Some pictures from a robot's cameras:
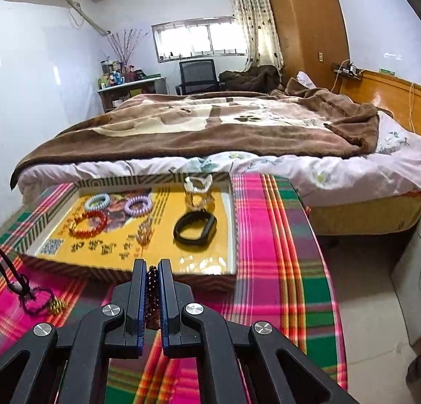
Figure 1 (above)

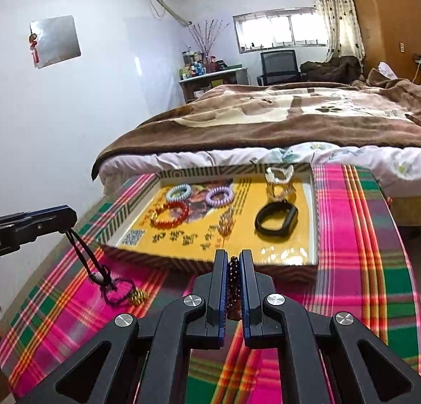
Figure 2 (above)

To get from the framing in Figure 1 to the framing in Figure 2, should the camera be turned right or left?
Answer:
left
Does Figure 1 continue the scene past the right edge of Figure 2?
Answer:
yes
